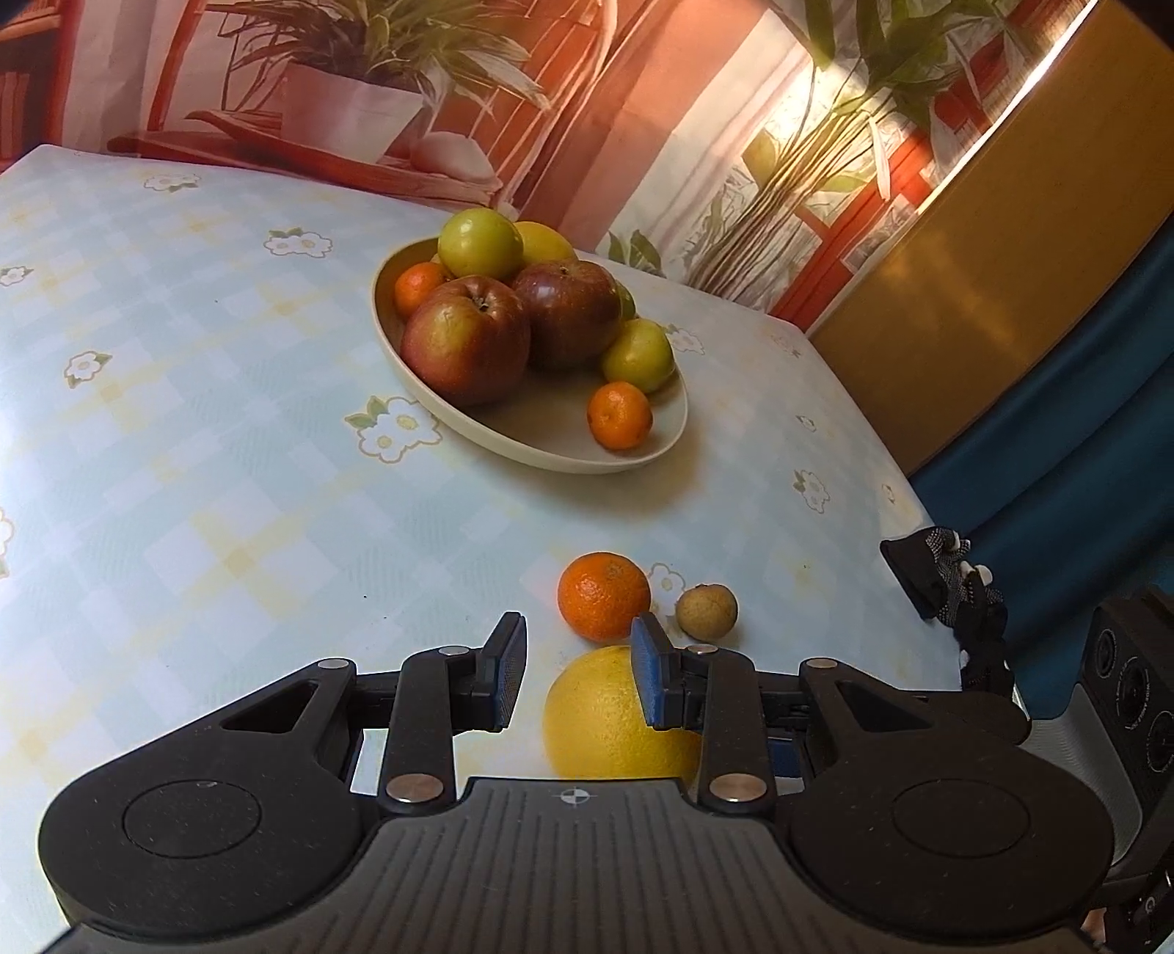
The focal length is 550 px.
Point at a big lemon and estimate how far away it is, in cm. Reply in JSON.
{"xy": [596, 733], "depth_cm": 14.1}
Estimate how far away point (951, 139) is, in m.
0.493
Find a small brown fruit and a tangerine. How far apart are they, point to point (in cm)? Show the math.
Small brown fruit: at (706, 610), depth: about 24.0 cm
Tangerine: at (605, 591), depth: about 21.1 cm
Offset in the image plane: about 5.0 cm
Depth offset = 24.0 - 21.1 = 2.9 cm
Straight-line distance = sqrt(offset in the image plane^2 + depth offset^2) = sqrt(5.0^2 + 2.9^2) = 5.8 cm
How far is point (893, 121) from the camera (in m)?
0.481
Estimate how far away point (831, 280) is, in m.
0.703
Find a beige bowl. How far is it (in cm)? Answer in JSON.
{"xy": [540, 425], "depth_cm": 28.6}
